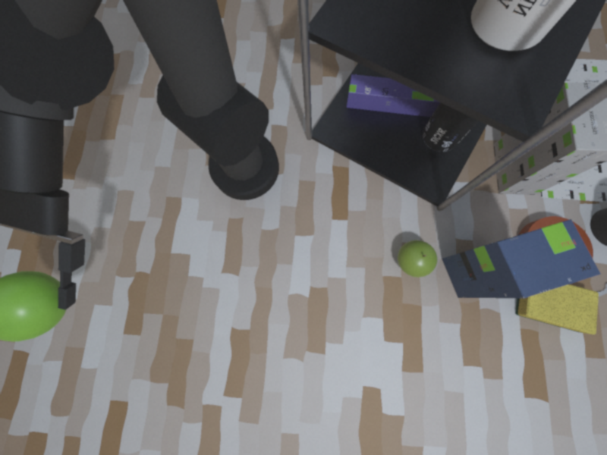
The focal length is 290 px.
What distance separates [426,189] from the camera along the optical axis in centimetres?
52.4

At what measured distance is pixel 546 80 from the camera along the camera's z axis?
0.310 metres

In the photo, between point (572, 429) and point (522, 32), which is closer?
point (522, 32)

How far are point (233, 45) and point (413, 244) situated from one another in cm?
55.2

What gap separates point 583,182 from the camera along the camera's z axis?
524 millimetres

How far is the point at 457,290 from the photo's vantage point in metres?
0.483

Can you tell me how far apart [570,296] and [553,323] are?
52 mm

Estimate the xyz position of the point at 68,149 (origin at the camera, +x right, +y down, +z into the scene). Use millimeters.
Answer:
(-469, -155, 586)

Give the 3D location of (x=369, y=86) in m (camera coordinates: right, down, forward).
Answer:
(0.118, -0.254, 0.527)

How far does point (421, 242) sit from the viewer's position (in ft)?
1.531

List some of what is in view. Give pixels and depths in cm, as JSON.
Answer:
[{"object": "sponge", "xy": [563, 308], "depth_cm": 45.1}, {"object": "box", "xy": [522, 264], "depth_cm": 34.1}]

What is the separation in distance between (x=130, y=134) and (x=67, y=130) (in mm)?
135

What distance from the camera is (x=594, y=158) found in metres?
0.388

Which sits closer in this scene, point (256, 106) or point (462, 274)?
point (256, 106)

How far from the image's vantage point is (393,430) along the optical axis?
449 mm

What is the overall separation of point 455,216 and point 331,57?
404 millimetres

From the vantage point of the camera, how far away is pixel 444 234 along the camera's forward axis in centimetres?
51.4

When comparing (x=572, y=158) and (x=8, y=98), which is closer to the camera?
(x=8, y=98)
